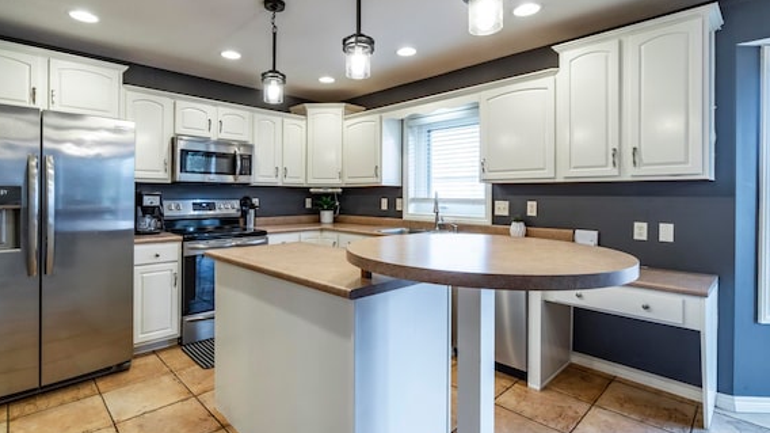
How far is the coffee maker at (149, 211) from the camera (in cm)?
341.2
